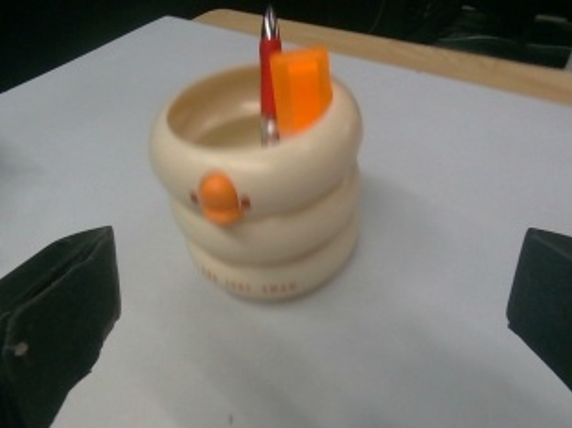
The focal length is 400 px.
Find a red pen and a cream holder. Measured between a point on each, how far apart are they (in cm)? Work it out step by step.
Red pen: pixel (271, 33), depth ≈ 20.0 cm
Cream holder: pixel (271, 252), depth ≈ 18.6 cm
Offset across the image ≈ 10.8 cm
Depth offset = 20.0 - 18.6 = 1.4 cm
Distance = √(offset across the image² + depth offset²) = √(10.8² + 1.4²) = 10.9 cm
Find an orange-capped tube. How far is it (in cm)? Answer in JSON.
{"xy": [300, 67], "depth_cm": 16.5}
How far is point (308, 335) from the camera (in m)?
0.207
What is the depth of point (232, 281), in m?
0.209
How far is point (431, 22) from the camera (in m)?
1.704
